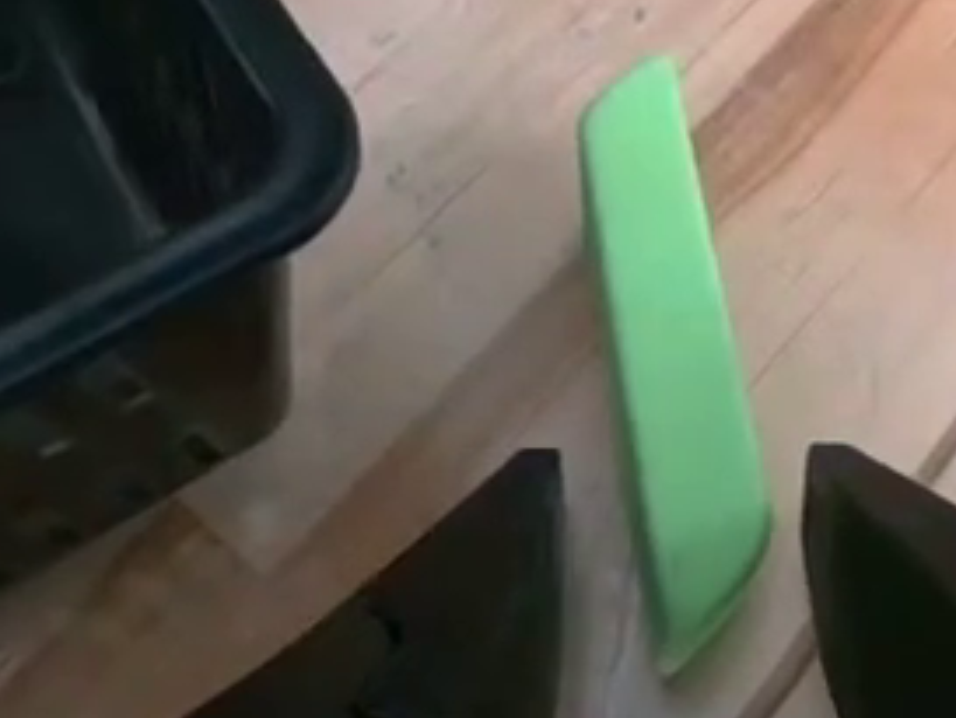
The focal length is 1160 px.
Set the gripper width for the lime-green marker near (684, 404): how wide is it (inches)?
~0.4 inches.
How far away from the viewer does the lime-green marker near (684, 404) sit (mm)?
~99 millimeters.
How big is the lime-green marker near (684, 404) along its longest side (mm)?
~54 millimeters.
